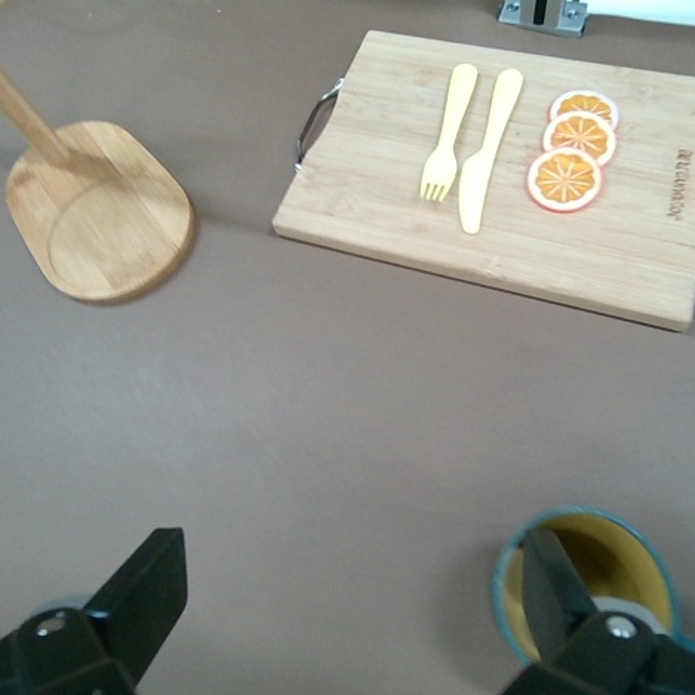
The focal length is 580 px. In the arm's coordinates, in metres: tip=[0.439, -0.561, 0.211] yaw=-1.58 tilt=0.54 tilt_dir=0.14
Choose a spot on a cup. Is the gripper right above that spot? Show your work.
Cup: pixel (608, 563)
Spot straight below the gripper: (408, 593)
Offset right in the picture ~ 0.109 m
Offset up in the picture ~ 0.010 m
Picture right, in the arm's axes = (cos(yaw), sin(yaw)) = (cos(-1.58), sin(-1.58)) = (-0.009, -1.000)
Picture up, in the arm's axes = (-sin(yaw), cos(yaw)) = (1.000, -0.009)
Move = offset right * picture right + offset up * picture up = 0.109 * (-0.009, -1.000) + 0.010 * (1.000, -0.009) = (0.009, -0.109) m
Goal = tip + move = (0.439, -0.561) + (0.009, -0.109) = (0.448, -0.670) m
Length of the move = sqrt(0.009**2 + (-0.109)**2) = 0.109 m
Lined up (within 0.02 m)? 0.109 >= 0.02, so no
